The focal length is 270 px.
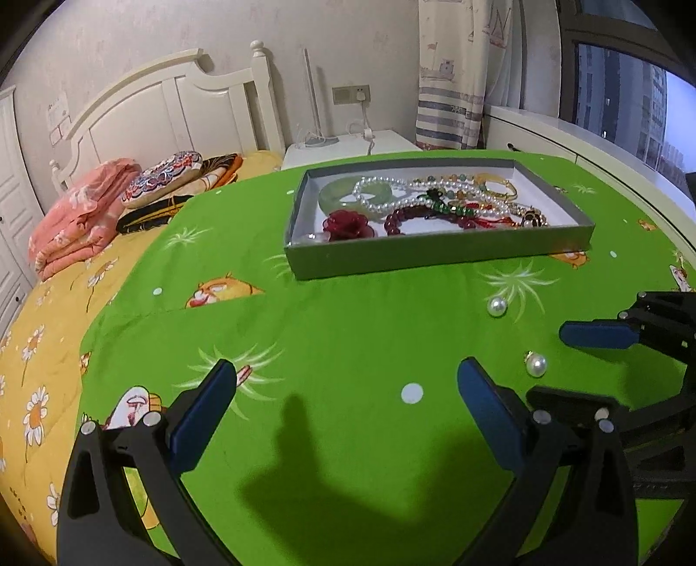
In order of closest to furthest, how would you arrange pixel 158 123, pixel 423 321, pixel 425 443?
pixel 425 443 → pixel 423 321 → pixel 158 123

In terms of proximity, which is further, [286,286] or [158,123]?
[158,123]

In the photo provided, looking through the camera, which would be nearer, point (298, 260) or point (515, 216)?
point (298, 260)

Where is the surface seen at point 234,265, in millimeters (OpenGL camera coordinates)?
(-105, 20, -235)

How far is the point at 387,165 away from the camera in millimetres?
308

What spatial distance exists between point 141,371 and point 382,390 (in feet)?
0.60

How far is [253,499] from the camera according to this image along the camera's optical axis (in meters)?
0.10

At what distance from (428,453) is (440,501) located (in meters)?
0.03

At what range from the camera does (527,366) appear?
0.424 feet

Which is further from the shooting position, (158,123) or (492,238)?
(158,123)

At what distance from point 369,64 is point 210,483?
1.41m

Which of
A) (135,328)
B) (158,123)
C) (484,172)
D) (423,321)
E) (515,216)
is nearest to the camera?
(423,321)

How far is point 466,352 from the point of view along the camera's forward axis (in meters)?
0.15

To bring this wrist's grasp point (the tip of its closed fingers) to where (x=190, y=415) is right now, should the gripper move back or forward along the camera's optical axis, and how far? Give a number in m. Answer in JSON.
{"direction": "back", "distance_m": 0.061}

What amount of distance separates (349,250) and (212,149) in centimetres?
127.2

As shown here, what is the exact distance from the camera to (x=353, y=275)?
0.21 meters

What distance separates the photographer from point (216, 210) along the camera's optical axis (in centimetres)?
33.7

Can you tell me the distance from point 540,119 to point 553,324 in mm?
767

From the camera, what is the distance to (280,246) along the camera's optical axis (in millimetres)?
247

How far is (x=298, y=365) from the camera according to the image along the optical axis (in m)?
0.16

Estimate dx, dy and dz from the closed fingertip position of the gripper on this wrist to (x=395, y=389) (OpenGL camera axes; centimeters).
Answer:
(2.7, -2.2, -0.8)

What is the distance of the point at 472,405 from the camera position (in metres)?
0.09

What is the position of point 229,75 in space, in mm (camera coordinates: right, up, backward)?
(-522, 936, -827)

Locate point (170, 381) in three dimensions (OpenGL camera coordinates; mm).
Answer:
(-125, -68, -152)

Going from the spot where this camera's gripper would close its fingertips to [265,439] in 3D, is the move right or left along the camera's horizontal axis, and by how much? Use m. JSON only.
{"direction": "left", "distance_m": 0.044}

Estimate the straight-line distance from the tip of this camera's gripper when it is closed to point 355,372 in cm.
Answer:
2.5

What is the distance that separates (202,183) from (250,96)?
1.672 feet
